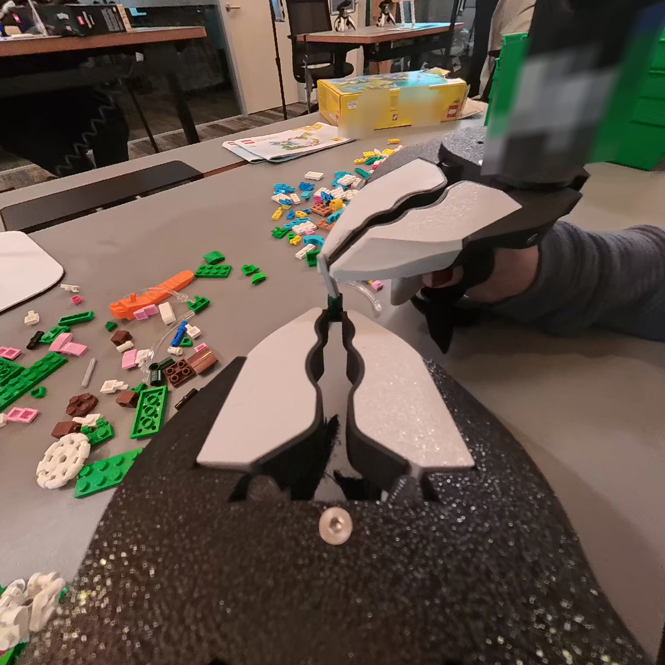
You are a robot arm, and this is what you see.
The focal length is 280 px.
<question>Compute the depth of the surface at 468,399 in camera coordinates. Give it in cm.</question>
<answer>8.0cm</answer>
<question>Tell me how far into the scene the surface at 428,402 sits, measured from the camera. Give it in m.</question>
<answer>0.079m</answer>
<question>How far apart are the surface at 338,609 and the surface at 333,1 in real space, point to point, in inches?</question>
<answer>168.9in</answer>
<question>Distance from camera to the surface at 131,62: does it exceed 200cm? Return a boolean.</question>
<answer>false</answer>
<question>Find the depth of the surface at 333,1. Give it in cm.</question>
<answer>276.4cm</answer>
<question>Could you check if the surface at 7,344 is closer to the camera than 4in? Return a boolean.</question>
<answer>false</answer>
